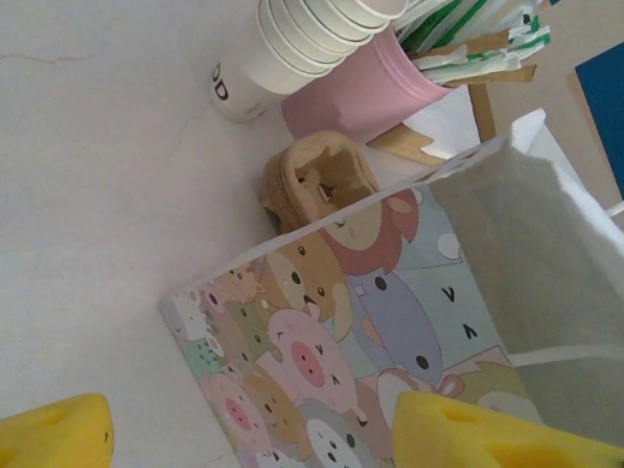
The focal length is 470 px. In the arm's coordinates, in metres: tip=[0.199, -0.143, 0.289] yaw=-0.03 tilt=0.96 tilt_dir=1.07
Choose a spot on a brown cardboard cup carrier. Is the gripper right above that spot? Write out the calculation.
Brown cardboard cup carrier: at (322, 181)
Where the gripper would land: (23, 422)
Gap right in the picture ≈ 0.236 m
Gap up in the picture ≈ 0.224 m
Picture right, in the arm's axes = (cos(yaw), sin(yaw)) = (cos(-0.03), sin(-0.03)) = (1.000, -0.030)
Picture up, in the arm's axes = (-sin(yaw), cos(yaw)) = (0.030, 1.000)
Move = gap right × picture right + gap up × picture up = 0.236 × (1.000, -0.030) + 0.224 × (0.030, 1.000) = (0.243, 0.217) m
Target = tip + move = (0.199, -0.143) + (0.243, 0.217) = (0.442, 0.074) m
Distance to move = √(0.243² + 0.217²) = 0.326 m
Lined up (within 0.02 m)? 0.326 ≥ 0.02, so no
